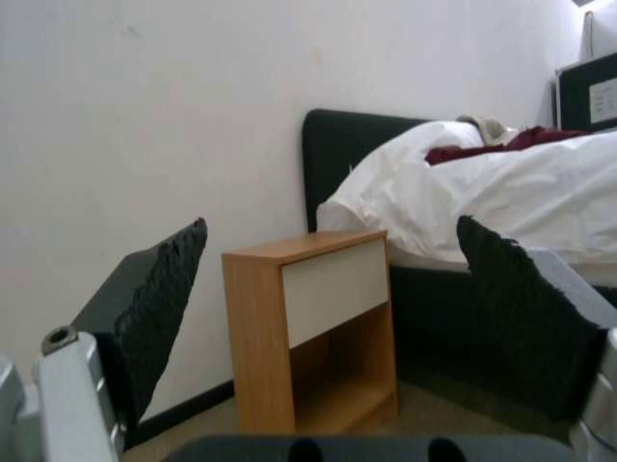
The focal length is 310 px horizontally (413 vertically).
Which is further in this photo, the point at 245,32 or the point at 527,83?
the point at 527,83

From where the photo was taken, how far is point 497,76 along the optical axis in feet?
7.84

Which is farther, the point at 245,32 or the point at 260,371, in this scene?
the point at 245,32

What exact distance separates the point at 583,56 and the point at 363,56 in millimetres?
3692

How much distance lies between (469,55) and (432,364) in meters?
1.76

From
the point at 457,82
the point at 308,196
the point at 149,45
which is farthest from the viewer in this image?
the point at 457,82

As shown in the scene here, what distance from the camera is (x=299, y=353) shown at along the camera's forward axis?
3.494ft

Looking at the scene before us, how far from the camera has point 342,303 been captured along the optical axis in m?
0.79

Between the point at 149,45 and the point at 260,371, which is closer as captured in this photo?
the point at 260,371

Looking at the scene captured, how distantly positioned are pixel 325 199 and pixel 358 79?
504 millimetres

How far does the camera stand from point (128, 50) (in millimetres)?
967

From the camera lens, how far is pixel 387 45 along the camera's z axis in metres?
1.67

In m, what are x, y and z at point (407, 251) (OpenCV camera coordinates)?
(0.284, 0.043, 0.907)

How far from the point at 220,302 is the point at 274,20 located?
0.87m

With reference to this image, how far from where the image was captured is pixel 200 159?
1.11 m

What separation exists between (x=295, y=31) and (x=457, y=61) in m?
1.29

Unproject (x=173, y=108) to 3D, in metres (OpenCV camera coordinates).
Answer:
(-0.455, -0.313, 1.048)

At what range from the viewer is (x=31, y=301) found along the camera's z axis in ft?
2.71

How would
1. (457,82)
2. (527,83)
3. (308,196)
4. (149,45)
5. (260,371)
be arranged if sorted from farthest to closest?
1. (527,83)
2. (457,82)
3. (308,196)
4. (149,45)
5. (260,371)

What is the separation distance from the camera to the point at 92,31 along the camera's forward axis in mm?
914

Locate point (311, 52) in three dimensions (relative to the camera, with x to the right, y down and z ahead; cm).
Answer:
(0.9, -59.7, 138.0)

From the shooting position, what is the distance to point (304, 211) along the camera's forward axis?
1.37 m

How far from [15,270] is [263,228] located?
73.7cm
